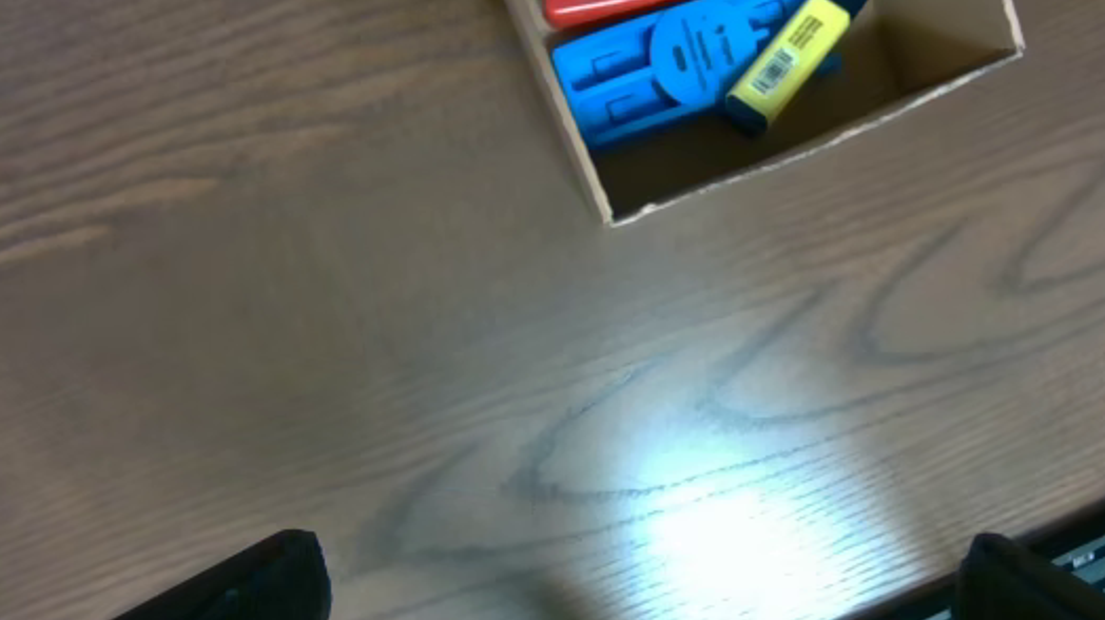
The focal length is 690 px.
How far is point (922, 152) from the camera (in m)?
0.39
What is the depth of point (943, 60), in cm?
33.6
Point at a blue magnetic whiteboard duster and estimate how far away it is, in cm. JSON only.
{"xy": [652, 70], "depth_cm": 33.9}
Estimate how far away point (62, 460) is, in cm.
36.5
